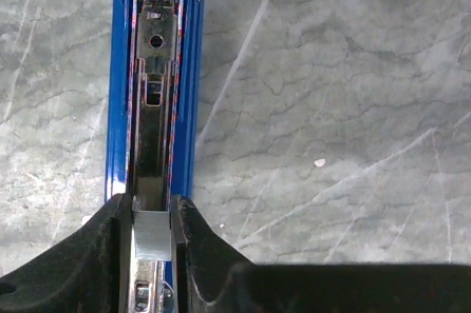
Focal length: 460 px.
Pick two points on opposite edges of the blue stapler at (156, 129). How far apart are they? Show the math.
True size: about 3.3 cm
Edge pixels: (107, 128), (194, 130)
Size in pixels = sqrt((194 - 107)^2 + (130 - 128)^2) = 87 px
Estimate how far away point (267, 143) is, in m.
0.184
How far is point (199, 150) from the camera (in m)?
0.184
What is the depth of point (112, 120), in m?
0.175
